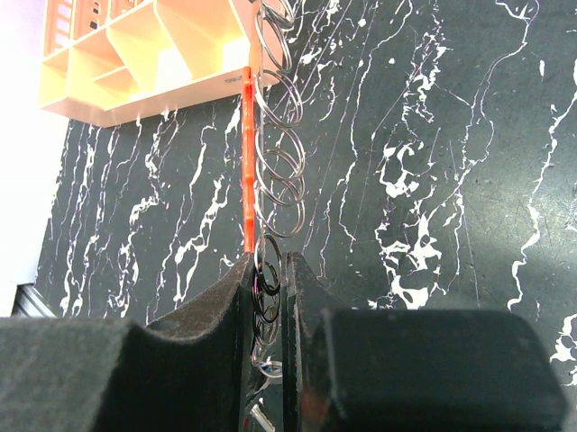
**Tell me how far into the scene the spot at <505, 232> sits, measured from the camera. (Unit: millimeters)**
228 mm

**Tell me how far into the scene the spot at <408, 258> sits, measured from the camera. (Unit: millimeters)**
262 mm

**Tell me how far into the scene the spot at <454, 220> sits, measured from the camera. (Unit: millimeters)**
246 mm

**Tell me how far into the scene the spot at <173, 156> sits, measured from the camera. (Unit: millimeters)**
426 mm

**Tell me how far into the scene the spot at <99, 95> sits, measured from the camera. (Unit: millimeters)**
432 mm

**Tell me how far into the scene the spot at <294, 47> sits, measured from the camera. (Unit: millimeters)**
337 mm

